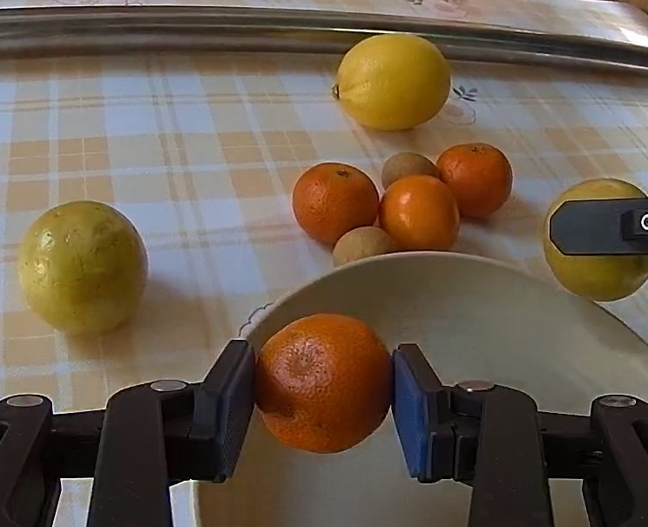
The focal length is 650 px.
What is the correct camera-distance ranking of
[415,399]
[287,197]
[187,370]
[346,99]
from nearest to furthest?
[415,399] → [187,370] → [287,197] → [346,99]

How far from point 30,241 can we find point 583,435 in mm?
181

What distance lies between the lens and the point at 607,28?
574mm

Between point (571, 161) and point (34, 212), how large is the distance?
0.305 metres

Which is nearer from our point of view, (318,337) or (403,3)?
(318,337)

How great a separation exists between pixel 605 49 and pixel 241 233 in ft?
1.162

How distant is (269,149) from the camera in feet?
1.064

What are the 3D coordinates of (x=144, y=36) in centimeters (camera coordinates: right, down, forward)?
(-10.4, -12.9, 34.8)

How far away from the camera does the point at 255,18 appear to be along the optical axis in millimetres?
367

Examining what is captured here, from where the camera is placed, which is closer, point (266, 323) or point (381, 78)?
point (266, 323)

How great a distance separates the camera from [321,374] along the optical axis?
0.454ft

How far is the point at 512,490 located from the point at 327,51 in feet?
1.159

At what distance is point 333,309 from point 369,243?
0.038 metres

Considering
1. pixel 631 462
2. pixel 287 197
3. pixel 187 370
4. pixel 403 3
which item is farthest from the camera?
pixel 403 3

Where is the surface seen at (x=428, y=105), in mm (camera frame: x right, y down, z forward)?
(55, -83, 335)

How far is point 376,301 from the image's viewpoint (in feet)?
0.811

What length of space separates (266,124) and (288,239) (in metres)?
0.082

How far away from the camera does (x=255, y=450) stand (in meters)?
0.200

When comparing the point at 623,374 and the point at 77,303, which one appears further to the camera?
the point at 623,374

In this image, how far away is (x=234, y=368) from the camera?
13.3 cm

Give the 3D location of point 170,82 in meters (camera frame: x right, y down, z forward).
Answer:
(-0.086, -0.100, 0.345)

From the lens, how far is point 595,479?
0.092 meters

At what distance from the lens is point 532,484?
0.076 metres
